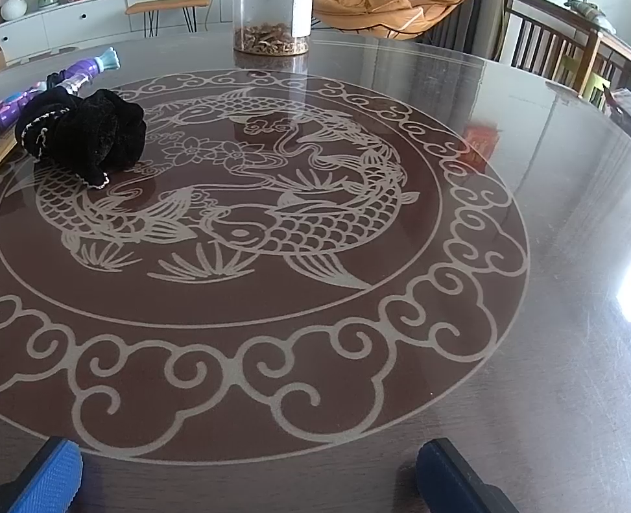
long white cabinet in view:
yes
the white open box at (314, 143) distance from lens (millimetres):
not in view
